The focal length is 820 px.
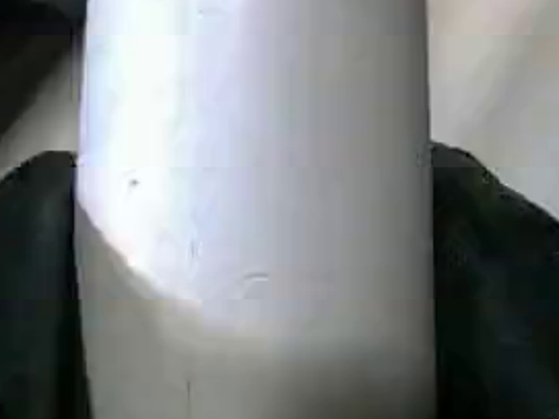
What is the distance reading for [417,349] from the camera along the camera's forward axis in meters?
0.080

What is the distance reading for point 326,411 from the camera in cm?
7.5

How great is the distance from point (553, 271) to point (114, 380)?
1.62 inches

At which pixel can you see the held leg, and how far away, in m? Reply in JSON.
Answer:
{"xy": [254, 21], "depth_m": 0.077}

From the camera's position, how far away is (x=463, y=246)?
83 millimetres

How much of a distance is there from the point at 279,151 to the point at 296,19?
1.3cm

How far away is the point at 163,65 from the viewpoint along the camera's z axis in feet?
0.255

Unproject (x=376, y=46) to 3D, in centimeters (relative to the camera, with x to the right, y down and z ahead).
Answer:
(0.9, -1.6, 8.0)

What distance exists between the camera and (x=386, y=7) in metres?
0.081

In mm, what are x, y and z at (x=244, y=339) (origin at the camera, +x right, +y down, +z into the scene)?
(-3, 11, 74)

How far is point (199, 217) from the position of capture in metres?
0.075

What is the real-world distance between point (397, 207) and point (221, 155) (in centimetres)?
1.8

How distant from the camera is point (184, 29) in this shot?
0.254 feet

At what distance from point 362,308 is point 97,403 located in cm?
2.6

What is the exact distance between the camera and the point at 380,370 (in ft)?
0.255
